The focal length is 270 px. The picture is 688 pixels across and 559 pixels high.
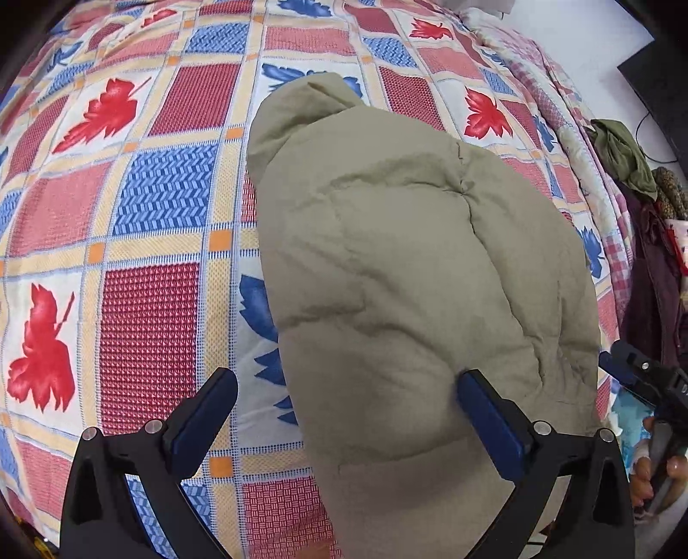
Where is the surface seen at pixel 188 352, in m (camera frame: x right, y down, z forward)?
(-0.115, 0.043, 0.165)

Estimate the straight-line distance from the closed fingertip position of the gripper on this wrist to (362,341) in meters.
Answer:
0.02

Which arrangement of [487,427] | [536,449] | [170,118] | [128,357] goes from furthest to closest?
[170,118], [128,357], [487,427], [536,449]

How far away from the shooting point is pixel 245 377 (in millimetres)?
175

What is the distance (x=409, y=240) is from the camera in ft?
0.36

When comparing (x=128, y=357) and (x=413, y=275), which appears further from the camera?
(x=128, y=357)

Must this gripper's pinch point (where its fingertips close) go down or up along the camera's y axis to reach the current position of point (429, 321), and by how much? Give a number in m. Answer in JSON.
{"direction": "up", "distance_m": 0.023}

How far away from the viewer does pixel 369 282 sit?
11.1 cm

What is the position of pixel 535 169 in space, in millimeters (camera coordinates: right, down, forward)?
(307, -201, 315)

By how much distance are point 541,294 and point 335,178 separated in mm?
124

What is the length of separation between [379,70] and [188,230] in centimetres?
35.1

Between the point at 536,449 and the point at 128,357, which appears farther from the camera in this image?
the point at 128,357

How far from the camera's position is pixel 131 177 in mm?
171

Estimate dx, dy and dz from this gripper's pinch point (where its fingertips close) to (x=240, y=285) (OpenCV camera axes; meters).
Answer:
(-0.079, -0.041, 0.057)

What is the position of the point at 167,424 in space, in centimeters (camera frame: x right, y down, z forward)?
(-5.8, 4.3, 6.5)

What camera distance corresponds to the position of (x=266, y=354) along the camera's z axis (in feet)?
0.60

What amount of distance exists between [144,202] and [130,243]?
0.04m

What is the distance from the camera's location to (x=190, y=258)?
17.9 centimetres

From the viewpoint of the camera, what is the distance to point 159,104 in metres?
0.20

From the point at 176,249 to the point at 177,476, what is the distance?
0.17 m

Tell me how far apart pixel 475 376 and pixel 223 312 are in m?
0.17

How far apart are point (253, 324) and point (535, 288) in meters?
0.19

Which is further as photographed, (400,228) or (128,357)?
(128,357)

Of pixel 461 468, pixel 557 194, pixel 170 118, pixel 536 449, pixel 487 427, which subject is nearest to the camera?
pixel 536 449

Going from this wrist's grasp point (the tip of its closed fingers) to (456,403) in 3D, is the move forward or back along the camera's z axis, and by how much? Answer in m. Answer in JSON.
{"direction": "back", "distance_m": 0.025}

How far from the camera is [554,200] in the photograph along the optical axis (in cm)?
31.3

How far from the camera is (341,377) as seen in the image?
0.11 metres
